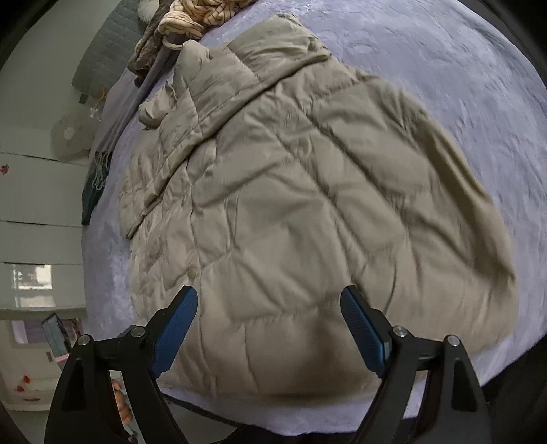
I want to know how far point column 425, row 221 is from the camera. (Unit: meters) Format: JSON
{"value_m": 0.111}
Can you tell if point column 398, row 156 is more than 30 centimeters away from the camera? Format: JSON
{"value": false}
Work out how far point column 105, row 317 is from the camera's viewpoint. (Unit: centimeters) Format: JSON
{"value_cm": 55.3}
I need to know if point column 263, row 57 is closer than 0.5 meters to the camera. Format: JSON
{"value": true}
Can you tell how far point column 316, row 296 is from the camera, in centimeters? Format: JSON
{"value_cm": 14.2}
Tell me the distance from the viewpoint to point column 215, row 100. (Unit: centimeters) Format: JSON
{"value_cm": 23.9}
